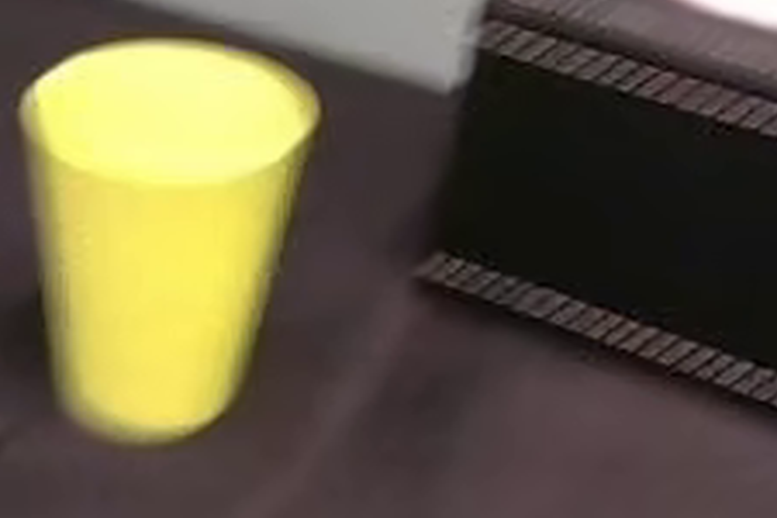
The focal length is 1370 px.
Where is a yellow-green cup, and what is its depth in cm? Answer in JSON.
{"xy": [167, 143], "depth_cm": 34.7}
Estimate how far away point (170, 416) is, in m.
0.343
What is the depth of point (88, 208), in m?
0.304
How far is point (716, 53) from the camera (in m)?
0.337
